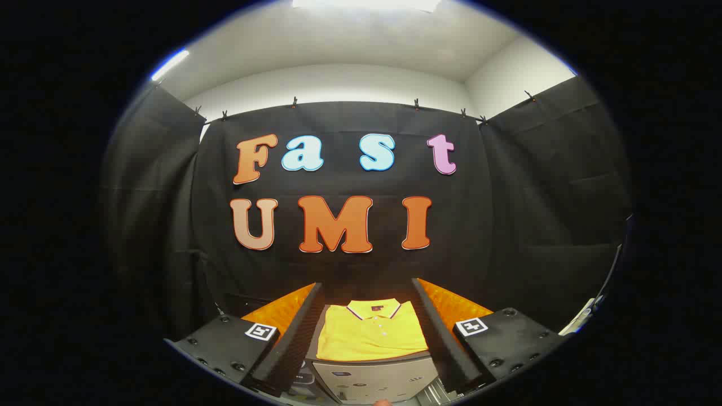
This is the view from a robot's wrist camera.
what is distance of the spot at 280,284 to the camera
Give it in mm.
Roughly 866 mm from the viewpoint.

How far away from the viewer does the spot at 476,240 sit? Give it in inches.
Roughly 38.8 in.

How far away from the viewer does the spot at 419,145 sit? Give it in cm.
102.3 cm or so.

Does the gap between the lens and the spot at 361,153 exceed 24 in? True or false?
true

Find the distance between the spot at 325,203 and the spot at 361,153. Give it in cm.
37.6 cm or so.

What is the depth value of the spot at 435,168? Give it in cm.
101.2 cm.

